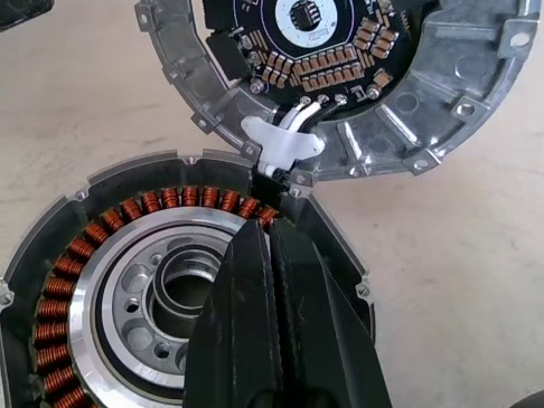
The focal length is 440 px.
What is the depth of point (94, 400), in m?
0.097
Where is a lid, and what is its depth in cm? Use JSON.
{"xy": [366, 32], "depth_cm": 10.1}
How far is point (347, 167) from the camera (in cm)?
11.6
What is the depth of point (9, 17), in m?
0.128
